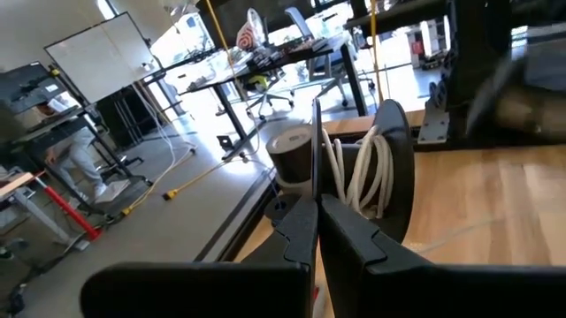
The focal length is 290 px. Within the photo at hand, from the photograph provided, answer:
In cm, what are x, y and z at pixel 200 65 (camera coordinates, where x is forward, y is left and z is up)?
(265.3, 79.6, 89.7)

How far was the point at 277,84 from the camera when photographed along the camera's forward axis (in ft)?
12.17

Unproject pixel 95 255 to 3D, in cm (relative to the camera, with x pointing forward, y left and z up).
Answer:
(241.3, 162.1, -80.1)

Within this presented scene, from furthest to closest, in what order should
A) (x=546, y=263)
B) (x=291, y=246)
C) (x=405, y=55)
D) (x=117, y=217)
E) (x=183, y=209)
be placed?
(x=405, y=55), (x=117, y=217), (x=183, y=209), (x=546, y=263), (x=291, y=246)

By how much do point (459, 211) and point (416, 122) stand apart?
267mm

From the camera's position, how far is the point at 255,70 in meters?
2.15

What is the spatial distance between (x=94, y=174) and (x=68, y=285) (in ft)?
4.74

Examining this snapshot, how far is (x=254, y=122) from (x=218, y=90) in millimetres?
704

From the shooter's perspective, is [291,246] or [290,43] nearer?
[291,246]

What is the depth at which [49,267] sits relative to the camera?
2567 millimetres

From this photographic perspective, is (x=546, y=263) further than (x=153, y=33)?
No

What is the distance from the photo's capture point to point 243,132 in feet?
10.43

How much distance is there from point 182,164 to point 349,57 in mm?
2311

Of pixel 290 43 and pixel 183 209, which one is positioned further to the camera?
pixel 183 209

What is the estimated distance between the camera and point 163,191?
9.799 feet

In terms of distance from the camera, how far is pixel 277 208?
560mm

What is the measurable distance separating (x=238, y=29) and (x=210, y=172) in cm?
194.8

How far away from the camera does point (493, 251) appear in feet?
1.19

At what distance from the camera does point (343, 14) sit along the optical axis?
204.8 cm

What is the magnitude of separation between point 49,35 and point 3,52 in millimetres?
514

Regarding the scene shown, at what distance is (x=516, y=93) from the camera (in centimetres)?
44.3

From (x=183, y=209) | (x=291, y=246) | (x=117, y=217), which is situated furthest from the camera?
(x=117, y=217)

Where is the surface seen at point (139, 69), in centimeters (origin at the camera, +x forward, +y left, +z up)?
(391.3, 202.2, 128.1)
